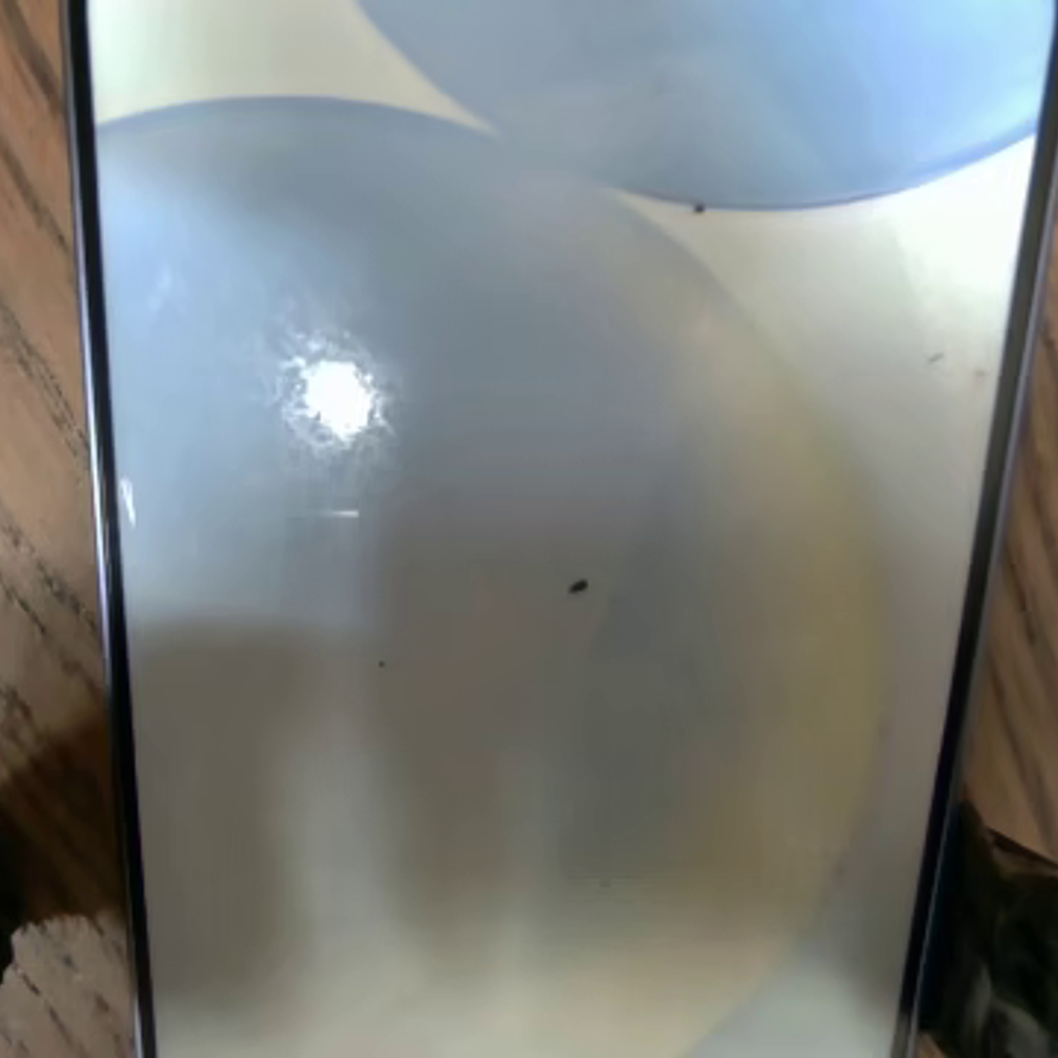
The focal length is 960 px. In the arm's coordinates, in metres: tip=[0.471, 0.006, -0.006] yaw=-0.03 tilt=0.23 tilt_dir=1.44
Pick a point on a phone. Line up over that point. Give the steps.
Phone: at (562, 268)
Spot straight below the gripper: (466, 868)
Error right in the image: about 0.007 m
Error up in the image: about 0.058 m
Image right, in the arm's axes = (cos(yaw), sin(yaw)) = (cos(-0.03), sin(-0.03)) = (1.000, -0.030)
Image up, in the arm's axes = (-sin(yaw), cos(yaw)) = (0.030, 1.000)
Move = error right * image right + error up * image up = 0.007 * (1.000, -0.030) + 0.058 * (0.030, 1.000) = (0.009, 0.058) m
Target = tip + move = (0.471, 0.006) + (0.009, 0.058) = (0.480, 0.064) m
Distance to move = sqrt(0.009^2 + 0.058^2) = 0.059 m
Lined up already (within 0.02 m)? 0.059 >= 0.02, so no
